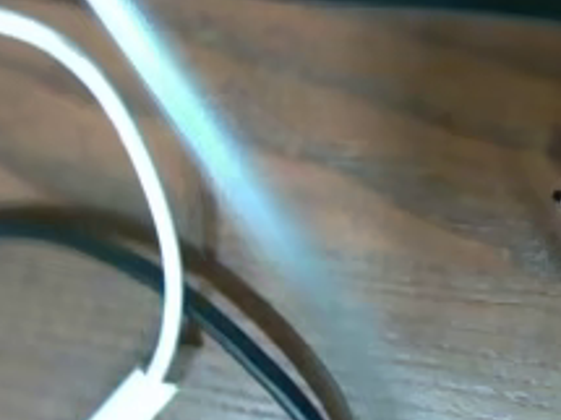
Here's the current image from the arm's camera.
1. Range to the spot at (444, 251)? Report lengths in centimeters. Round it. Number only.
16
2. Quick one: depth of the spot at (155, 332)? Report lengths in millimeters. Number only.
174
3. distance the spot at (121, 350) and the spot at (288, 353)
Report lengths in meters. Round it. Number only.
0.03
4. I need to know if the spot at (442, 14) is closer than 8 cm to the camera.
No.
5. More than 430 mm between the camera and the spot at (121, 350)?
No.
